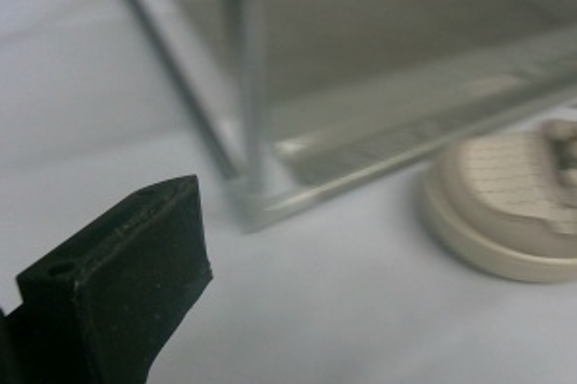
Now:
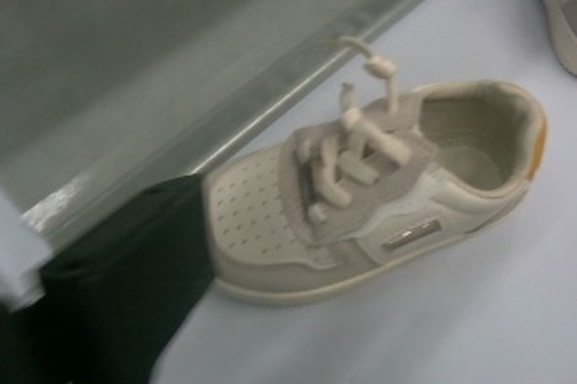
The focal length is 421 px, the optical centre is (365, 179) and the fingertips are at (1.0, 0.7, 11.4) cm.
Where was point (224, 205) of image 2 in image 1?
[475, 161]
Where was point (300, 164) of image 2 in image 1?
[551, 141]
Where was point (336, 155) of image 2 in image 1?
out of view
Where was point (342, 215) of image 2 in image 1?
out of view
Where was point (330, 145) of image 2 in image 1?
out of view
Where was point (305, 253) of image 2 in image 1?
[552, 213]
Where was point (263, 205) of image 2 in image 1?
[513, 167]
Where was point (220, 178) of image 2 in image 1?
[467, 143]
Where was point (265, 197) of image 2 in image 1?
[515, 161]
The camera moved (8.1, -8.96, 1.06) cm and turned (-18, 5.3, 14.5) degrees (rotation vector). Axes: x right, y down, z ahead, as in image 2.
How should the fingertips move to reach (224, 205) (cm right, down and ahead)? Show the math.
Same point in image 1: (475, 161)
Lens distortion: small
Without the rotation = (475, 161) rotated by (18, -5.3, -14.5) degrees = (415, 1)
Shift in y = 1 − 205 = -204 px
Pixels from centre = 1 − 179 = -178 px
Depth = (focal length × move down − pixels from centre × move ahead) ÷ shift = (421 × (-8.96) − (-178) × 1.06) ÷ (-204) = (-3772.16 − (-188.68)) ÷ (-204) = -3583.48 ÷ (-204) = 17.6 cm
Right of the camera = (x − centre x) × depth ÷ focal length = (224 − 365) × 17.6 ÷ 421 = -5.9 cm
Down from the camera = (y − centre y) × depth ÷ focal length = (205 − 179) × 17.6 ÷ 421 = 1.1 cm
From the fingertips = (right, down, depth) − fingertips = (-5.9, 1.1, 17.6) − (1.0, 0.7, 11.4) = (-6.9, 0.4, 6.2) cm
Would closing now pinch that exact spot? no
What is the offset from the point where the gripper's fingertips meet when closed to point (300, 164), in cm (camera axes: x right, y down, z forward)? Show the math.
Same point in image 1: (551, 141)
Lens distortion: small
Without the rotation = (551, 141) rotated by (18, -5.3, -14.5) degrees = (488, -41)
Shift in y = -41 − 164 = -205 px
Pixels from centre = -41 − 179 = -220 px
Depth = (focal length × move down − pixels from centre × move ahead) ÷ shift = (421 × (-8.96) − (-220) × 1.06) ÷ (-205) = (-3772.16 − (-233.2)) ÷ (-205) = -3538.96 ÷ (-205) = 17.3 cm
Right of the camera = (x − centre x) × depth ÷ focal length = (300 − 365) × 17.3 ÷ 421 = -2.7 cm
Down from the camera = (y − centre y) × depth ÷ focal length = (164 − 179) × 17.3 ÷ 421 = -0.6 cm
From the fingertips = (right, down, depth) − fingertips = (-2.7, -0.6, 17.3) − (1.0, 0.7, 11.4) = (-3.7, -1.3, 5.9) cm
Would closing now pinch that exact spot? no
